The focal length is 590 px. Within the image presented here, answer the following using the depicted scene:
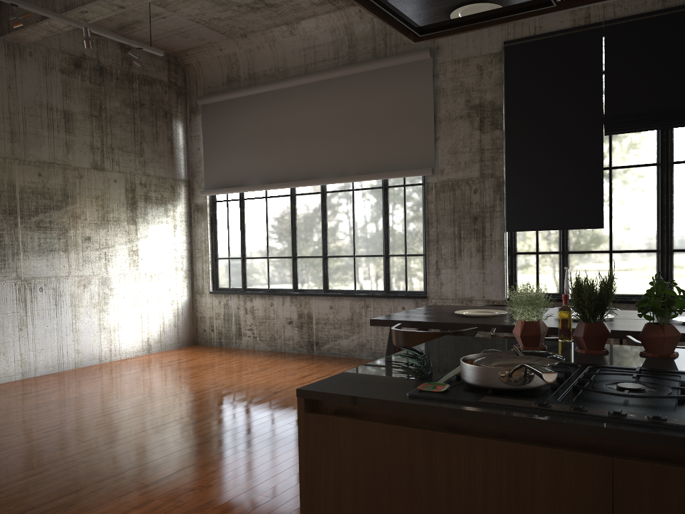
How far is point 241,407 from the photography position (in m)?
6.48

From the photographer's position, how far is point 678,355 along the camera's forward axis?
223 cm

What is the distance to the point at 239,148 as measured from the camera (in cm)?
1028

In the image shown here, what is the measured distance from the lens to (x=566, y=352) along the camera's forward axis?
2341 mm

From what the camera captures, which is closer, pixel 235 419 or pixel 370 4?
pixel 370 4

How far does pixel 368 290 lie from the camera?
9.23 metres

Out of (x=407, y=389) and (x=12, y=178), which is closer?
(x=407, y=389)

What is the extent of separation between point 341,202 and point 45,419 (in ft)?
17.1

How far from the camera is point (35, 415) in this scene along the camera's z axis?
20.8 feet

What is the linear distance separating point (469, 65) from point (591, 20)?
1.57 meters

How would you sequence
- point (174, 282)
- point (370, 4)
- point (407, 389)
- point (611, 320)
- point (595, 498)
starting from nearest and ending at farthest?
1. point (595, 498)
2. point (407, 389)
3. point (370, 4)
4. point (611, 320)
5. point (174, 282)

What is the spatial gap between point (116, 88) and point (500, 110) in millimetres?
6038

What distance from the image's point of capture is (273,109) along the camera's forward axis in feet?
32.2

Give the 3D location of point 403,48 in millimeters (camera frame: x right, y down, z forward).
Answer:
(881, -3310, 8626)

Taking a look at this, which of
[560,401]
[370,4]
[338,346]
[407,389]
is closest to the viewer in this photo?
[560,401]

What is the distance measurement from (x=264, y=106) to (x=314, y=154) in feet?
4.35

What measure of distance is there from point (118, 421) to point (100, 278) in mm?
3886

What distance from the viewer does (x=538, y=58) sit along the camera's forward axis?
7670mm

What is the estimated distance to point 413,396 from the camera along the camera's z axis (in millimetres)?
1677

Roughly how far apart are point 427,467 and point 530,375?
384 millimetres

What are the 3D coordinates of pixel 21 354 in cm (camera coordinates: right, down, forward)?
(-447, 109, 824)

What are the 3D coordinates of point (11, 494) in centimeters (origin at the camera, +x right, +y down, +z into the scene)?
(-236, 156, 422)

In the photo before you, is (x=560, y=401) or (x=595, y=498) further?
(x=560, y=401)
